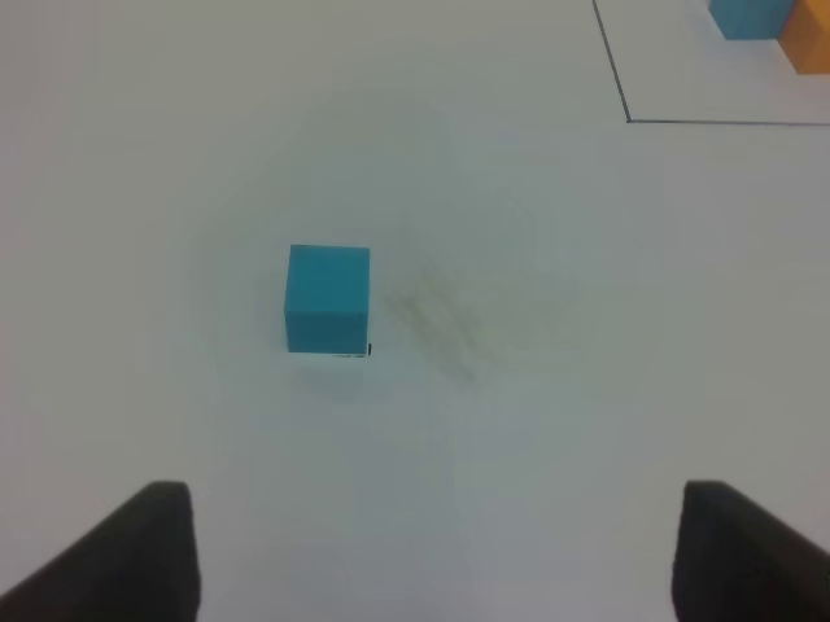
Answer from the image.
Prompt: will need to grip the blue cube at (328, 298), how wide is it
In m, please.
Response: 0.041m

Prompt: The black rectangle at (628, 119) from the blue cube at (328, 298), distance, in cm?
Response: Somewhere around 25.7cm.

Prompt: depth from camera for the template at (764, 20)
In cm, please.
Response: Depth: 56.5cm.

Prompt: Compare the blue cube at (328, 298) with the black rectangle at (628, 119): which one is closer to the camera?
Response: The blue cube is nearer the lens.

